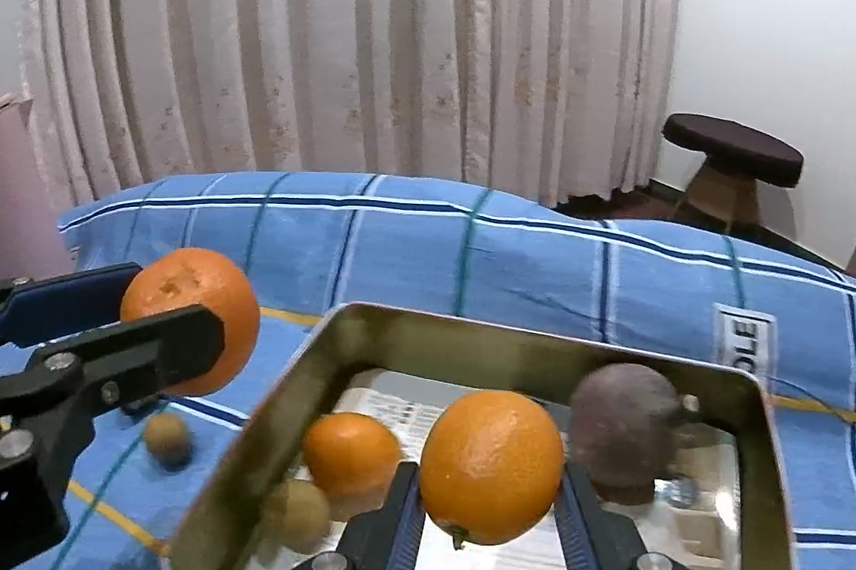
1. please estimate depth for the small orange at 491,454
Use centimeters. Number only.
10.2
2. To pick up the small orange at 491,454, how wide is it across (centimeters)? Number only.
3.4
